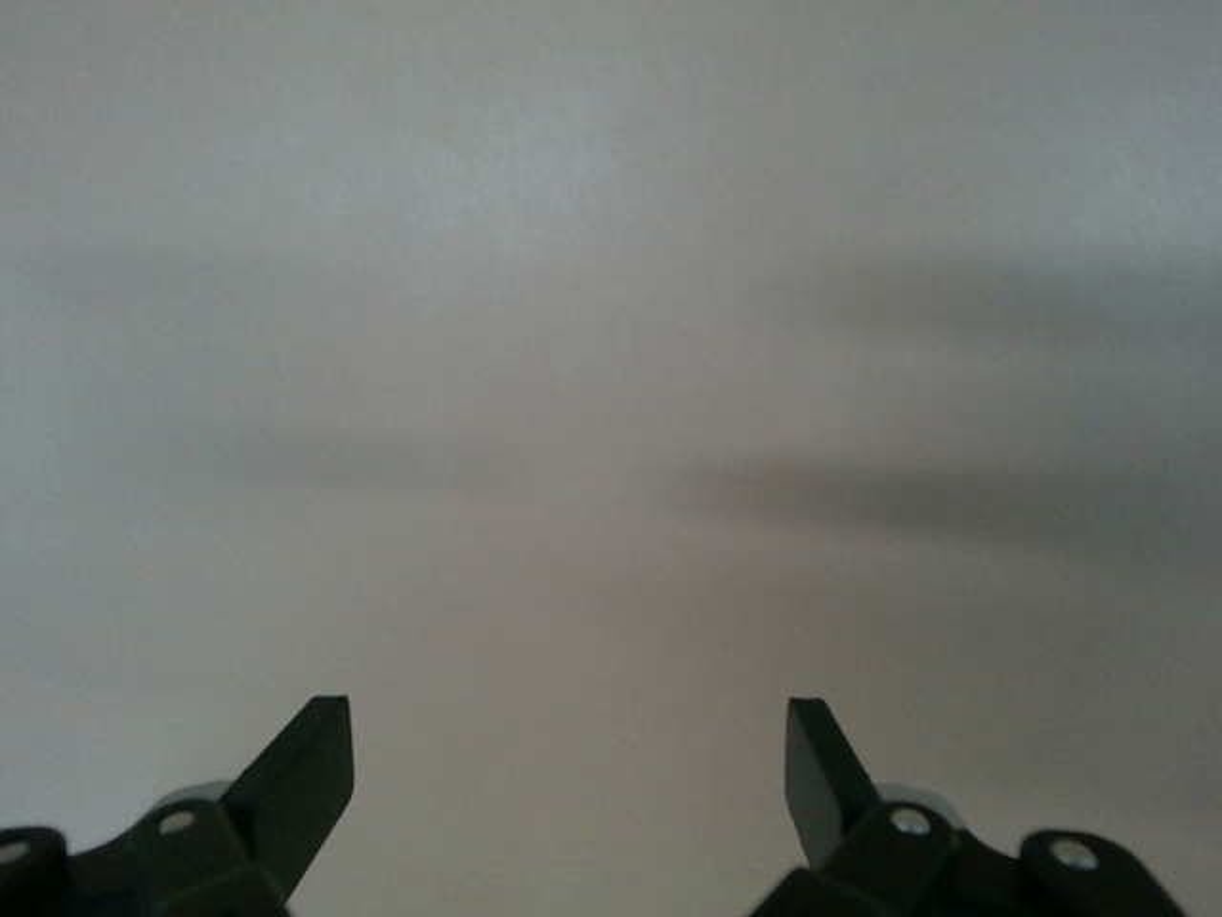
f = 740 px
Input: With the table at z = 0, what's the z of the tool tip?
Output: 221 millimetres.
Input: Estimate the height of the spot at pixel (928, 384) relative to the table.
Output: 0 millimetres.
